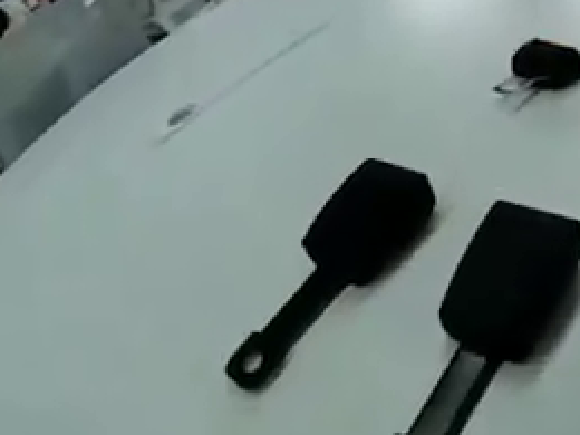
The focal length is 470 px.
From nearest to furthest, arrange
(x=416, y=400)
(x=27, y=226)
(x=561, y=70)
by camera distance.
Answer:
1. (x=416, y=400)
2. (x=561, y=70)
3. (x=27, y=226)

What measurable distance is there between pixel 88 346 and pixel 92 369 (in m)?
0.03

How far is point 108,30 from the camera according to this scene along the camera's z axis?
114.0 centimetres

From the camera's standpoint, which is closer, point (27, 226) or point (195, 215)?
point (195, 215)

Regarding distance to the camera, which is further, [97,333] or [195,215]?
[195,215]

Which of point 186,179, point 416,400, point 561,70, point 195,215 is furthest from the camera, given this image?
point 186,179

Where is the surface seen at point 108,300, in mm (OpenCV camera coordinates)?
(-155, 63, 372)

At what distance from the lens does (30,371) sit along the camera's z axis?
0.36m

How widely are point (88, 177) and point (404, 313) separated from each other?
49.4 centimetres

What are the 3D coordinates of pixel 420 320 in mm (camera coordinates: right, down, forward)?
(67, 54, 236)

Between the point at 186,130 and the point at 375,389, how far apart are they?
16.23 inches

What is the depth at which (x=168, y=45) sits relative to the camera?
950 mm

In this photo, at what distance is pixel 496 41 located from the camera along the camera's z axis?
0.43 meters

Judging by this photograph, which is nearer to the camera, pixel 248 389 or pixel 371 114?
pixel 248 389

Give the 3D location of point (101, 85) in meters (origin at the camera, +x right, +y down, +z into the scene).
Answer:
(-0.429, -0.286, 0.960)

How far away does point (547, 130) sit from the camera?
30.1cm

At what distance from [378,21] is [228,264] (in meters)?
0.41

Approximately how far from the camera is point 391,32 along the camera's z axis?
21.07 inches

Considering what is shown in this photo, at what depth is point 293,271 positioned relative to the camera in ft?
0.99

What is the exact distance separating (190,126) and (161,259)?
0.22 meters

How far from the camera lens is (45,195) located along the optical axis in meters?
0.63

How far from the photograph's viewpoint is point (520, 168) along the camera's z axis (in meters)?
0.28

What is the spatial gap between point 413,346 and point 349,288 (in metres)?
0.06
